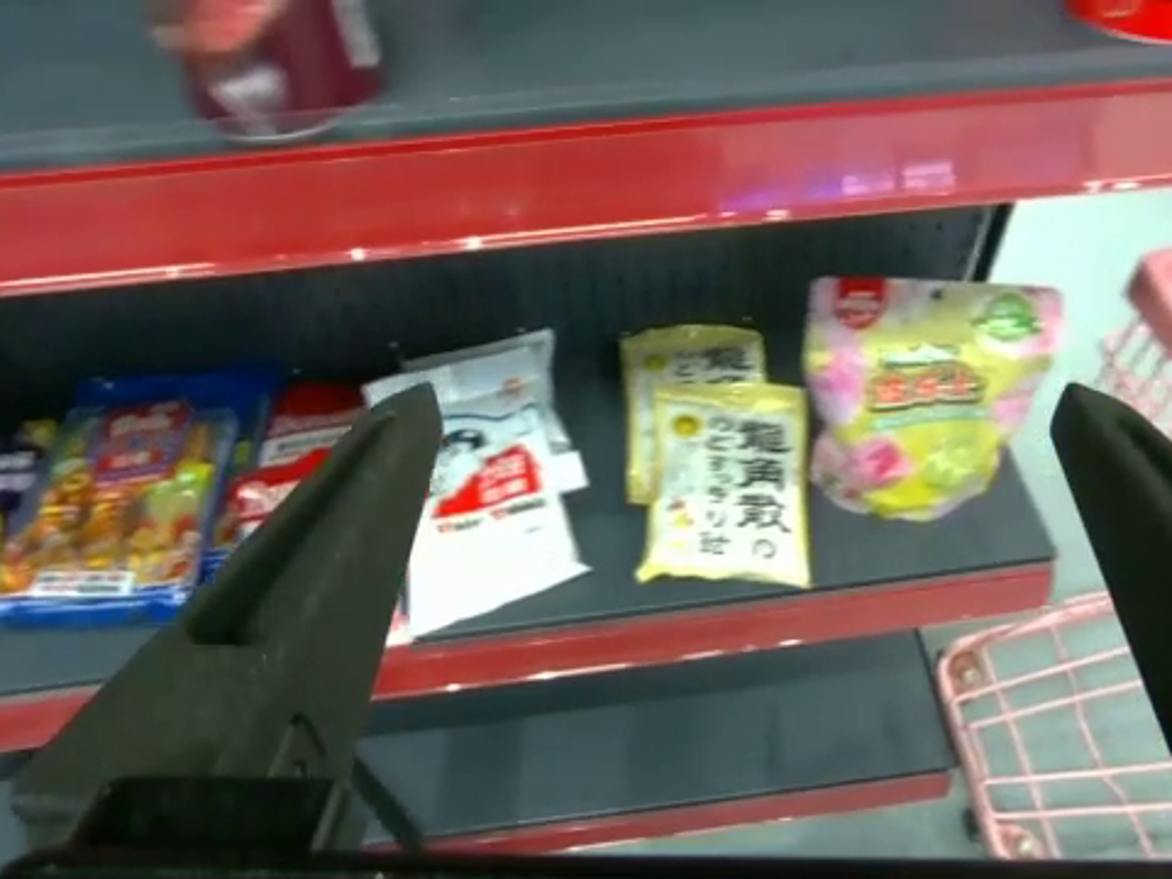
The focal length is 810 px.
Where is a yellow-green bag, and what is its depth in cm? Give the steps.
Position in the image: (929, 394)
Edge pixels: (811, 395), (1026, 406)
Apparent size = √((1026 − 811)² + (406 − 395)²) = 215 px
Actual size ≈ 15.8 cm
Distance = focal length × actual size / apparent size = 810 × 15.8 / 215 = 59.5 cm
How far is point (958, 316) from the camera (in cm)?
56.5
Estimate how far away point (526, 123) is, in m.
0.288
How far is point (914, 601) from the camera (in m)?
0.655
